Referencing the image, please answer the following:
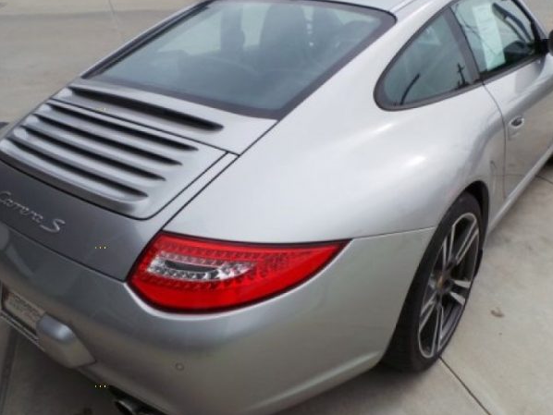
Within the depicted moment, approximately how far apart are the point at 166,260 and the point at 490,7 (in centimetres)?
224

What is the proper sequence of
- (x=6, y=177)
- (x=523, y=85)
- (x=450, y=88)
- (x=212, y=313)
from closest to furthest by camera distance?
1. (x=212, y=313)
2. (x=6, y=177)
3. (x=450, y=88)
4. (x=523, y=85)

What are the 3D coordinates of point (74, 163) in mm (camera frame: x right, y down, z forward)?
(-663, -146, 1794)

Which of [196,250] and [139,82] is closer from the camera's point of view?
[196,250]

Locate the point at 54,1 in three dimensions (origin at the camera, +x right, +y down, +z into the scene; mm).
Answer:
(-5230, -4852, 12810)

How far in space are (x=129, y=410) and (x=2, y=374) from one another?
0.83m

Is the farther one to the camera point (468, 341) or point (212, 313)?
point (468, 341)

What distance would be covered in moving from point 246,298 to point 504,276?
1.87 meters

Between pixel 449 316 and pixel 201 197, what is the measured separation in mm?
1334

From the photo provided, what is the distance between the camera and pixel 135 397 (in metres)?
1.63

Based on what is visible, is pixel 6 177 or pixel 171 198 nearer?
pixel 171 198

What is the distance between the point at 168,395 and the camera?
1526 mm

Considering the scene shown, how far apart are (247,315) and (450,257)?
1059mm

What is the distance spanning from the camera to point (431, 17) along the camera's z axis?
2.22 m

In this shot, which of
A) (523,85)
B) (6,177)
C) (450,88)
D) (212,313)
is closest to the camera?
(212,313)

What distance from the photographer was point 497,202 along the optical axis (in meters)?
2.59

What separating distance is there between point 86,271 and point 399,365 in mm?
1201

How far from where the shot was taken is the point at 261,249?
4.83ft

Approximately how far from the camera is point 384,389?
2.13 m

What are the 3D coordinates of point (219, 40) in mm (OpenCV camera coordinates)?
(-258, -759, 2467)

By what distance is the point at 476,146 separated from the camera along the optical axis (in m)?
2.12

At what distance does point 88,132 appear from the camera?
1932 mm

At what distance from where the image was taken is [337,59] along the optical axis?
201 cm
